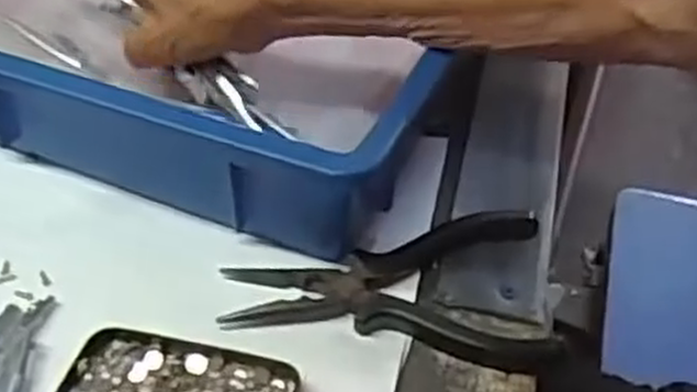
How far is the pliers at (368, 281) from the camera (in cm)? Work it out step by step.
Edges: (216, 318), (562, 350)
Physical span parallel to the image plane ≈ 16.2 cm
Apparent span = √((562 - 216)² + (350 - 318)²) = 347 px
Focal length ≈ 880 px
Distance = focal length · physical span / apparent span = 880 · 16.2 / 347 = 41.1 cm
